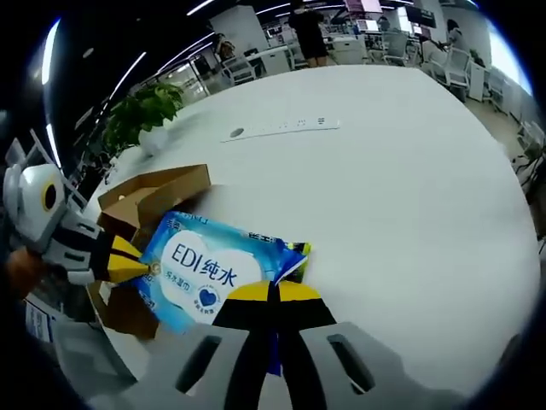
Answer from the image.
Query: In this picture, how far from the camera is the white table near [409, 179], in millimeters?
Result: Roughly 197 mm.
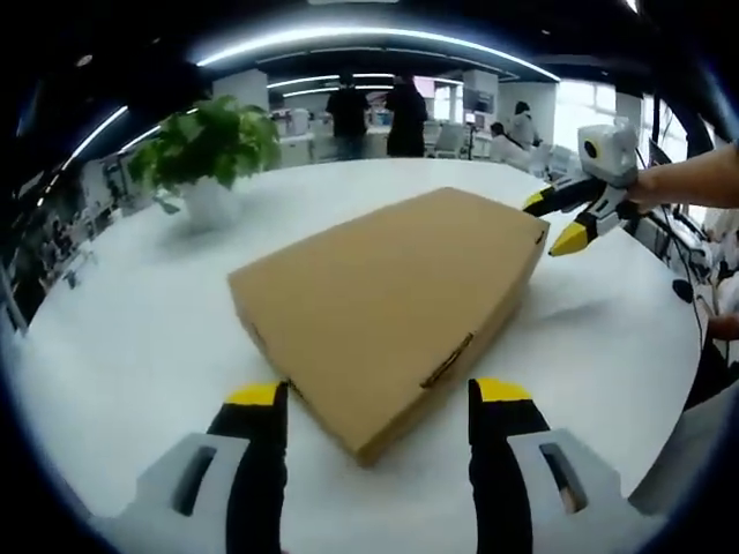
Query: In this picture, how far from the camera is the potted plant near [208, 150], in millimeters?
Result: Roughly 331 mm.
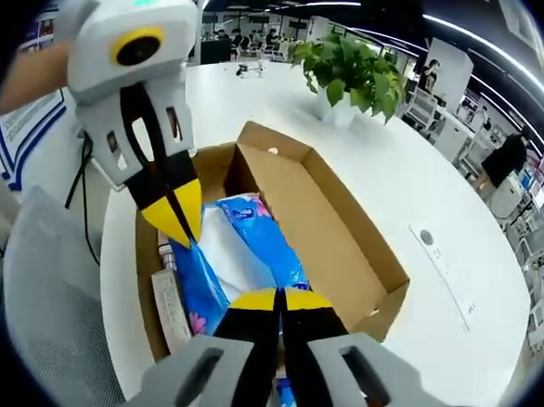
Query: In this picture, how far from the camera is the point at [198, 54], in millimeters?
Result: Roughly 1460 mm.
